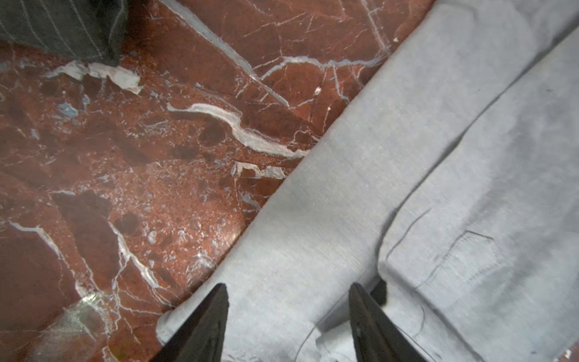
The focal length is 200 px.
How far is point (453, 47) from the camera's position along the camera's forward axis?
0.13 meters

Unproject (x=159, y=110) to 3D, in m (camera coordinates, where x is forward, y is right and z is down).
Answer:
(0.130, -0.083, -0.042)

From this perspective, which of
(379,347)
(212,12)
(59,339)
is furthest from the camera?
(59,339)

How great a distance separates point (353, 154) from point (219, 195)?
0.313ft

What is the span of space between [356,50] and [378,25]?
19 millimetres

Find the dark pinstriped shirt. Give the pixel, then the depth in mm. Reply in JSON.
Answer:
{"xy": [62, 25], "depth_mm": 92}

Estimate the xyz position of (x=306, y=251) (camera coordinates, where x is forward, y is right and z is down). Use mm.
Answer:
(149, 13, 49)

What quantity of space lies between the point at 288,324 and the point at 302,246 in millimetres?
62

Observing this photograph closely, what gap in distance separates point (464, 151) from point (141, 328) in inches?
10.39

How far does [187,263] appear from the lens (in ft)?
0.48

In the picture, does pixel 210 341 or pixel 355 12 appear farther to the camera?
pixel 355 12

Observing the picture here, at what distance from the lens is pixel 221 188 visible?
0.460 feet

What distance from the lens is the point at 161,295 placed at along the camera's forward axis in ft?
0.49

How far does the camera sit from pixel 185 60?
0.414ft

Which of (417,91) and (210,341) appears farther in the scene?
(417,91)

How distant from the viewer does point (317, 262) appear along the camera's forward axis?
15.1 cm

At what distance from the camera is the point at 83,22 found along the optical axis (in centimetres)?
9.3

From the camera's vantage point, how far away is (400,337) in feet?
0.21
